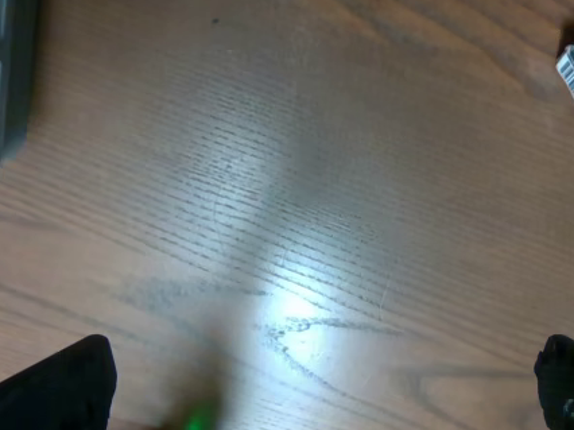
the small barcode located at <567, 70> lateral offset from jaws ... right: 0.131 metres
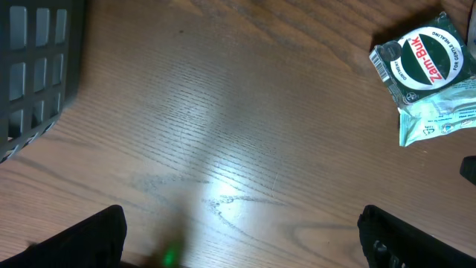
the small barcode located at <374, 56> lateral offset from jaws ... right: 0.131 metres
